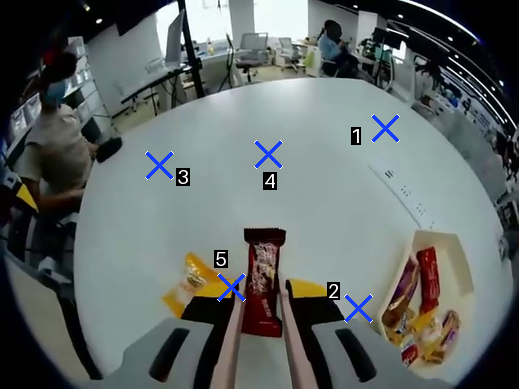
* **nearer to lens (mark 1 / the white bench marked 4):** the white bench marked 4
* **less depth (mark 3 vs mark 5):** mark 5
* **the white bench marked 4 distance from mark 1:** 319 millimeters
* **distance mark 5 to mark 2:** 142 millimeters
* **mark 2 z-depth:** 133 millimeters
